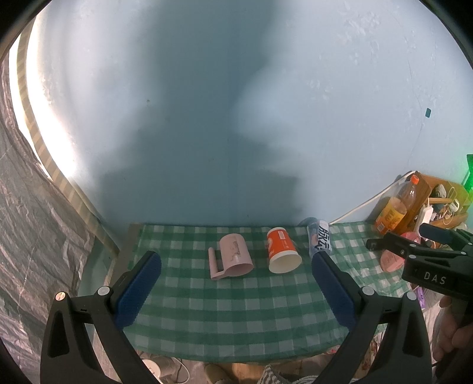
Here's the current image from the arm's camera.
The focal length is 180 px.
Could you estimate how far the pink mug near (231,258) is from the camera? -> Looks like 41.8 centimeters.
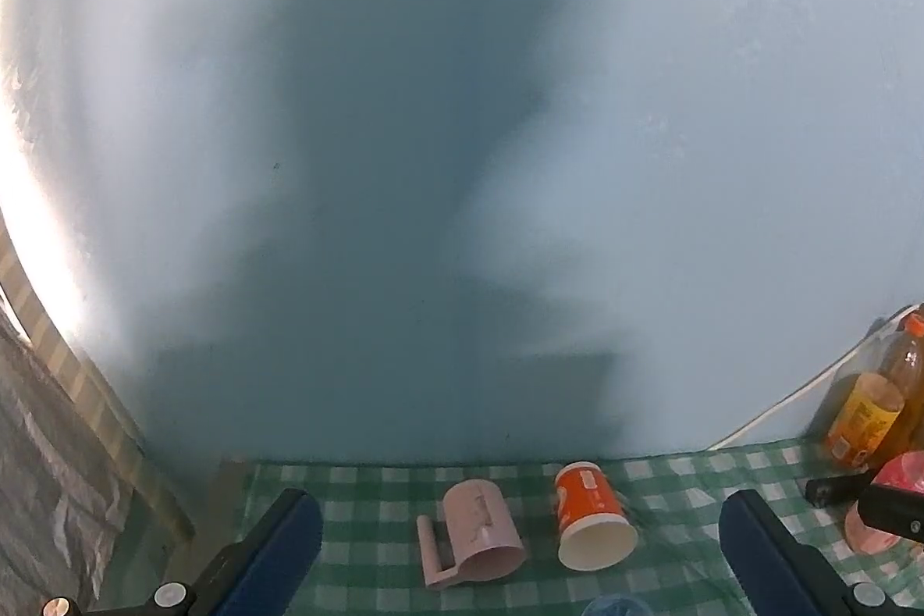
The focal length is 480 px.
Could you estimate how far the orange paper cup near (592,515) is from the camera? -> Looks like 47.5 centimeters.
